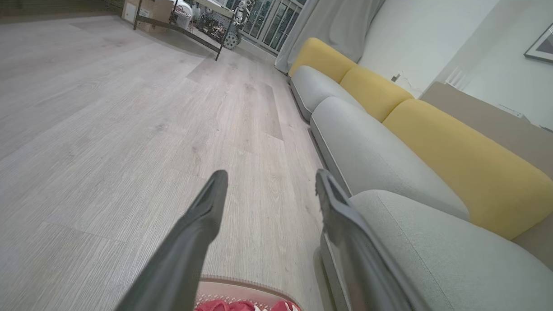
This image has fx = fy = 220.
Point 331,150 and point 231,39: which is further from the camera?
Point 231,39.
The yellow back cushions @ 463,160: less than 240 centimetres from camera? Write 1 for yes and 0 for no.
1
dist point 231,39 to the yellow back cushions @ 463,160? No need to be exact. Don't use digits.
Two hundred eighty-two centimetres.
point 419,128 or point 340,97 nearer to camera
Point 419,128.
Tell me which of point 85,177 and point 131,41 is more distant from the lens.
Point 131,41.
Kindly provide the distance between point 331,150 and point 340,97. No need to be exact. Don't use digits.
Sixty-eight centimetres.
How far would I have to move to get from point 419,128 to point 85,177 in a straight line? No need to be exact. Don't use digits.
One hundred eighty-eight centimetres.
